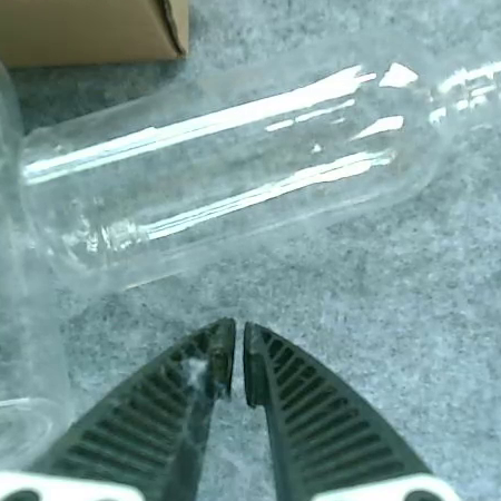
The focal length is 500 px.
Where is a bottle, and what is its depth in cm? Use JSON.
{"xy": [145, 188], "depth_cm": 14.3}
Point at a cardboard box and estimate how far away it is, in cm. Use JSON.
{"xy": [36, 17], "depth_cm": 11.8}
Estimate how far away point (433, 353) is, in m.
0.13
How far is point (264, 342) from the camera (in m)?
0.12
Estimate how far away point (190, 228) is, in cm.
14.1
